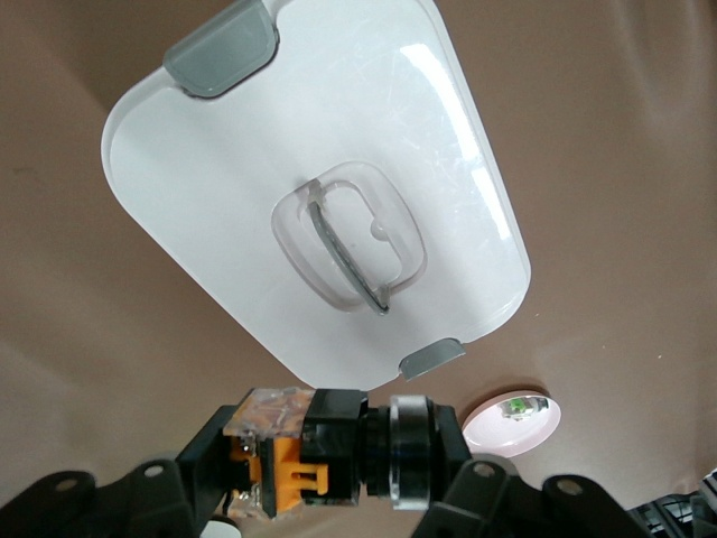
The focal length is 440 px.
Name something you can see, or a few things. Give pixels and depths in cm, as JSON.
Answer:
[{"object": "orange switch", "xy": [294, 457], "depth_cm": 12.8}]

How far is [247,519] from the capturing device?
0.818 m

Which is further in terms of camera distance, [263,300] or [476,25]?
[476,25]

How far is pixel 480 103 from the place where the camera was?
440 mm

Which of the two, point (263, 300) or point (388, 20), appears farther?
point (263, 300)

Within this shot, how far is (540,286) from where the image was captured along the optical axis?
60.4 centimetres

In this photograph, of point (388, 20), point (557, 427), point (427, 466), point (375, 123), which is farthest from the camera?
point (557, 427)

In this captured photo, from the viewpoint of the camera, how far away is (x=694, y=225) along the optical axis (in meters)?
0.585

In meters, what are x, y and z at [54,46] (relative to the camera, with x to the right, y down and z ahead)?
(-0.253, -0.187, 0.354)

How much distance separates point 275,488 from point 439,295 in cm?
27.1

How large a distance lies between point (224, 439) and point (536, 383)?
2.302 ft

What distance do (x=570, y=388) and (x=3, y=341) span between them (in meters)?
0.841

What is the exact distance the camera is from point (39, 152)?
0.399 m

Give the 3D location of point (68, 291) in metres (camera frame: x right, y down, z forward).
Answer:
(-0.332, 0.021, 0.488)

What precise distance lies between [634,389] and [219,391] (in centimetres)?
73.4

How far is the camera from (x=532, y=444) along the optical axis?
80.8 cm

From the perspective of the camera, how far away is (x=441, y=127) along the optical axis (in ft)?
0.954

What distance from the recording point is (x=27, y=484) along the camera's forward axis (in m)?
0.672
